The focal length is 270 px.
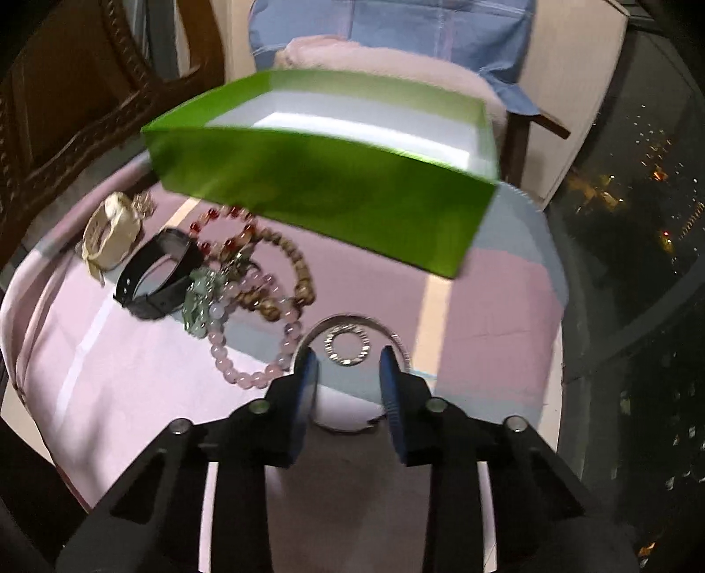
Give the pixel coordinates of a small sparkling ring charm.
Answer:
(347, 348)

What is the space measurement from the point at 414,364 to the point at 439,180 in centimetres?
9.2

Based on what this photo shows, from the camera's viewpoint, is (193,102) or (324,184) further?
(193,102)

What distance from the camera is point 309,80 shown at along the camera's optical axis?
26.4cm

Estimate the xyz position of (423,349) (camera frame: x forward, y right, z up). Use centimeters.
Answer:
(13.9, 4.0, -3.3)

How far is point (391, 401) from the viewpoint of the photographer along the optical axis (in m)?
0.092

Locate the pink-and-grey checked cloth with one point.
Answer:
(110, 388)

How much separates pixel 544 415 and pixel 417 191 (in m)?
0.708

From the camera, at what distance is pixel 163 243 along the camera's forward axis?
0.150m

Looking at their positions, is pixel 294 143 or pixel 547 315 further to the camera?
pixel 547 315

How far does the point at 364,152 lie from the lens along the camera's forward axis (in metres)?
0.119

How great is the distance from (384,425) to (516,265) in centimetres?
14.4

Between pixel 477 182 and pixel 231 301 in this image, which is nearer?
pixel 477 182

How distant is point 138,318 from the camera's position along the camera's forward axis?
13.7 cm

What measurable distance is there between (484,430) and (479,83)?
1.687ft

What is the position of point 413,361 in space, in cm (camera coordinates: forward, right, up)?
(13.4, 3.4, -3.9)

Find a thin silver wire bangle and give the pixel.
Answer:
[353, 320]

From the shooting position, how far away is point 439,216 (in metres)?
0.132

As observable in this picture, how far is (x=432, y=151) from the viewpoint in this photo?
10.11 inches

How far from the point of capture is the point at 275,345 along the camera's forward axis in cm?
13.5

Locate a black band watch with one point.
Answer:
[154, 273]
